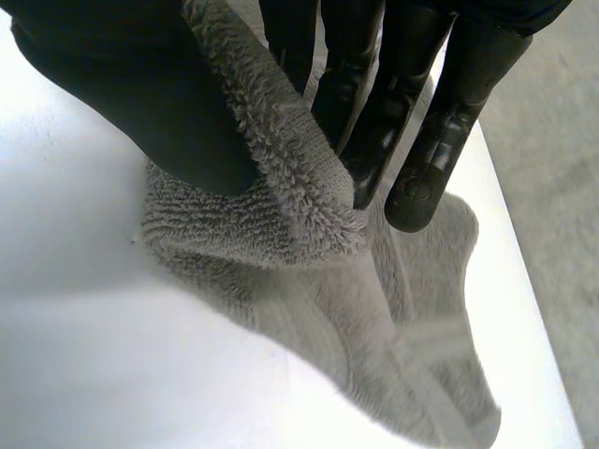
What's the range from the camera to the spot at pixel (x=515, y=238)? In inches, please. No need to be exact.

23 in.

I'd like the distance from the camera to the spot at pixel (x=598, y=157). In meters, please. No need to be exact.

0.54 m.

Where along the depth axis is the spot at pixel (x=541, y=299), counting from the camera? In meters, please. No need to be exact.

0.57 m.

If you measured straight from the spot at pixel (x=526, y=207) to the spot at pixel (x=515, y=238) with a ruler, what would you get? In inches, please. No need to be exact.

2 in.

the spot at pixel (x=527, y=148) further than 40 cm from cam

Yes.

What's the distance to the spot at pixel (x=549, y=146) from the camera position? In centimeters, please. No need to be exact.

59 cm.

